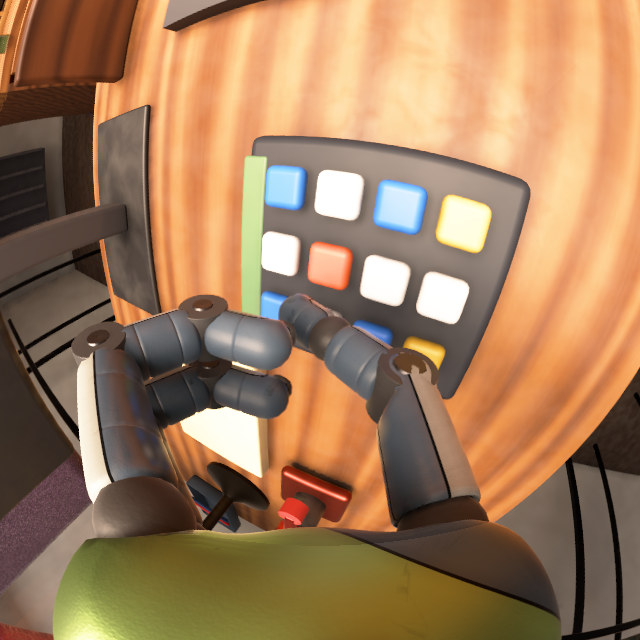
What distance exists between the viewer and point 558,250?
135 mm

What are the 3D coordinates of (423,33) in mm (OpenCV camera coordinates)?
(65, -179, 107)

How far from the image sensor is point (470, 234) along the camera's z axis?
130 mm

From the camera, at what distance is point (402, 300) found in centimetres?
16.6

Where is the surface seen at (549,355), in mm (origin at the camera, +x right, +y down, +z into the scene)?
(170, 26, 164)

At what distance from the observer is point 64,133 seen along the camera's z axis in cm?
143.6

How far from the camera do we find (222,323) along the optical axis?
0.261ft

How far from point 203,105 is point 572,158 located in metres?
0.281

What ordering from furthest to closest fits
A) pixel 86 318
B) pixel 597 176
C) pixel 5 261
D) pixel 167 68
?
1. pixel 86 318
2. pixel 167 68
3. pixel 5 261
4. pixel 597 176

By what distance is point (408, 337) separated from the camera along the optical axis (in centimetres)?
17.9

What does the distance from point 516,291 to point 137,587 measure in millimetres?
214

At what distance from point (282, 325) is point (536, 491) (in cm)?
139.6

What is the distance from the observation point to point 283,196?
164 millimetres

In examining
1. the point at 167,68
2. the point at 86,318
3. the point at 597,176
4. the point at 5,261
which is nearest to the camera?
the point at 597,176

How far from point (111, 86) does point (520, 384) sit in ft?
1.806

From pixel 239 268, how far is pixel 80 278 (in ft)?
9.175

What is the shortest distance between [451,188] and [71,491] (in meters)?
0.768

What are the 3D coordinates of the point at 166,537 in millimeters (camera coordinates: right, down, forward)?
(-21, 30, 28)

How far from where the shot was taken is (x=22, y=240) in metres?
0.159

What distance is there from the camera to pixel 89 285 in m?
1.906

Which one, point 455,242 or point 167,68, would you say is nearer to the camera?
point 455,242

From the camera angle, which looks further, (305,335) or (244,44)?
(244,44)

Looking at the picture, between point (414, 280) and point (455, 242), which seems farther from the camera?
point (414, 280)
